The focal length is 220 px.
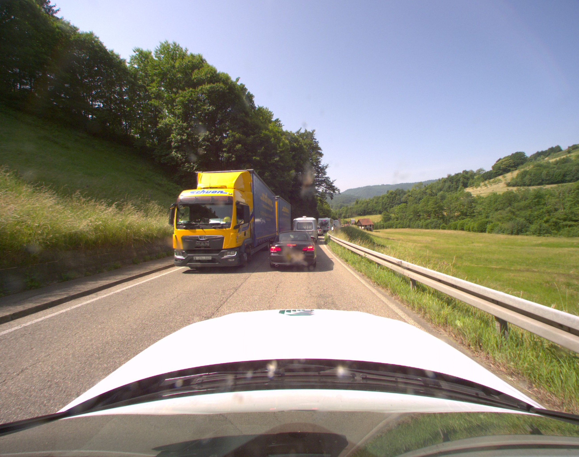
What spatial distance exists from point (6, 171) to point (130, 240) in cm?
836

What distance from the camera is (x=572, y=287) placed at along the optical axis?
2012 cm

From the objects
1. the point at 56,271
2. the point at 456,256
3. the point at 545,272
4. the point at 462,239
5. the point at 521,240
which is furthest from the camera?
the point at 462,239

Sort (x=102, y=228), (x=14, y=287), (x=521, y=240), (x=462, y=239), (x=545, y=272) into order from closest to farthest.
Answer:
(x=14, y=287)
(x=102, y=228)
(x=545, y=272)
(x=521, y=240)
(x=462, y=239)

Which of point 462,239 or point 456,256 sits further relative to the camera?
point 462,239

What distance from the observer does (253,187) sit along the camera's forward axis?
1000cm

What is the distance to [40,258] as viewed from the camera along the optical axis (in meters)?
5.75

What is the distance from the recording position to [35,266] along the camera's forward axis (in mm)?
5599

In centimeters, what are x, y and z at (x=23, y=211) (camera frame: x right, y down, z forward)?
(-782, -45, 627)

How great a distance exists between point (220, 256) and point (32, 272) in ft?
15.2

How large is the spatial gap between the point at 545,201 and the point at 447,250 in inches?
2413

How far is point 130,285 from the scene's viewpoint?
6.01 metres

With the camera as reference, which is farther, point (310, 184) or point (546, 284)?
point (310, 184)

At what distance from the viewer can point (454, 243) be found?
6392 cm

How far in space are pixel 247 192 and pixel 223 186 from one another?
114 cm

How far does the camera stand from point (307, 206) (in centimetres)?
5594

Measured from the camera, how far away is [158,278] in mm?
6717

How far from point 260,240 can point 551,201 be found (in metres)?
111

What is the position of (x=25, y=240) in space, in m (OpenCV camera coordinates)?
(-6.81, 0.34, 5.51)

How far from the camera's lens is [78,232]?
684 centimetres

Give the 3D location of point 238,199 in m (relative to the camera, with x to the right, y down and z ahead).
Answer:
(-2.03, -1.02, 8.02)

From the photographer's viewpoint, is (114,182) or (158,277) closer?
(158,277)

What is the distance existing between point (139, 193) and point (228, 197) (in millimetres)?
18129
